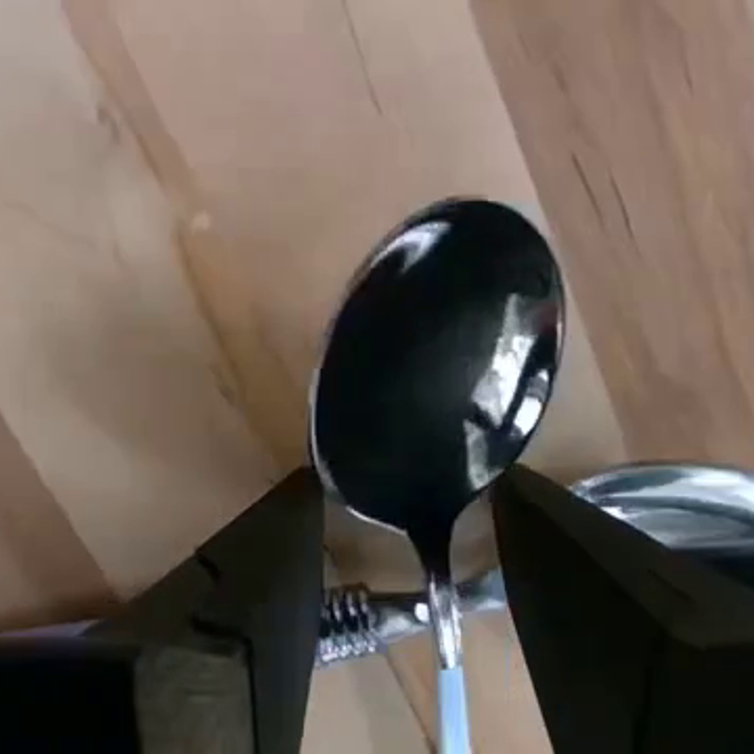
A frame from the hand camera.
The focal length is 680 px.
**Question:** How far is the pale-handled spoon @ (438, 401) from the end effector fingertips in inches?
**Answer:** It measures 0.8 inches.

